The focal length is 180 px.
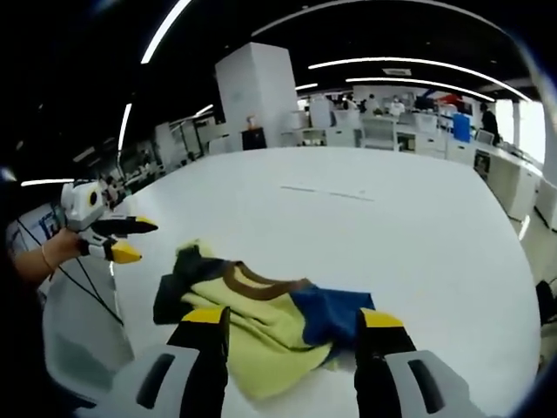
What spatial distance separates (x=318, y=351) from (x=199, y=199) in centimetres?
65.3

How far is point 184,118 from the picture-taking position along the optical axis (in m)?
4.389

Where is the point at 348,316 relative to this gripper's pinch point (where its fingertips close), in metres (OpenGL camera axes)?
(0.051, -0.040, -0.039)

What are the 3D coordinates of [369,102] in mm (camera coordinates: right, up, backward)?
(2662, 3977, -4676)

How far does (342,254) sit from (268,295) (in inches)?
5.53

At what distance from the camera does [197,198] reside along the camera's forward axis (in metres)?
0.666

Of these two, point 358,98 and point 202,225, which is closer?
point 202,225

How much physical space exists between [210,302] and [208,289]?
2.1 centimetres

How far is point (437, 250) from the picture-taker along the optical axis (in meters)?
0.245

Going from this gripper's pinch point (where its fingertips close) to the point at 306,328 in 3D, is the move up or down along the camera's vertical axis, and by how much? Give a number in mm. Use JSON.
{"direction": "down", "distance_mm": 51}

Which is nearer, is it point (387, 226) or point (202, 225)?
point (387, 226)

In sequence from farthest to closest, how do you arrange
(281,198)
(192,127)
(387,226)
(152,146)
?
(192,127), (152,146), (281,198), (387,226)

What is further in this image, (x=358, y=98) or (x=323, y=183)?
(x=358, y=98)

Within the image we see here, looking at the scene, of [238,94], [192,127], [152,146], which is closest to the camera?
[238,94]

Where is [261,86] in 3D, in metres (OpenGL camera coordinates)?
(-0.424, 2.179, -2.329)

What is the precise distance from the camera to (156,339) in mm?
190

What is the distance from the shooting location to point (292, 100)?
291.9 cm

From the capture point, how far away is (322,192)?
0.504m

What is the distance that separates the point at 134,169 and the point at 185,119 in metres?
2.189

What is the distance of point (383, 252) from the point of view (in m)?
0.278

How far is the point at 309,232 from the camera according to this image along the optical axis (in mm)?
359

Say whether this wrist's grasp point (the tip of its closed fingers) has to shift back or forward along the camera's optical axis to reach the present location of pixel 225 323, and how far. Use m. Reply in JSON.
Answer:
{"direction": "back", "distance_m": 0.044}

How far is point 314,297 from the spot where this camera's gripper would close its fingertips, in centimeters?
7.6

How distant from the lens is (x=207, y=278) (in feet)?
0.873

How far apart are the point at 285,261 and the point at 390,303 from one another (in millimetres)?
177

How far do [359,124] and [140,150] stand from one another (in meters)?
5.504

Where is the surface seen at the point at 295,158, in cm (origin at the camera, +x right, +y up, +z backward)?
(3.6, 31.8, -87.0)
